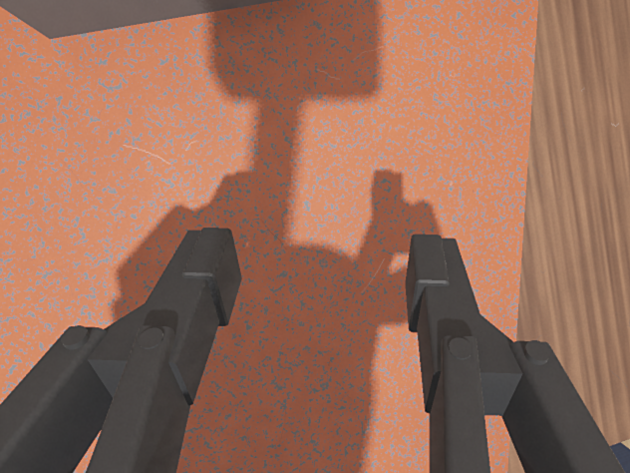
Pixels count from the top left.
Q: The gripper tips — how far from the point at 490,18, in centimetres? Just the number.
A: 15.3
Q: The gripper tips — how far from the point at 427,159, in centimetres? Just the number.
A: 10.1
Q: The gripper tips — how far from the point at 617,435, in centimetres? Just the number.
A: 21.6
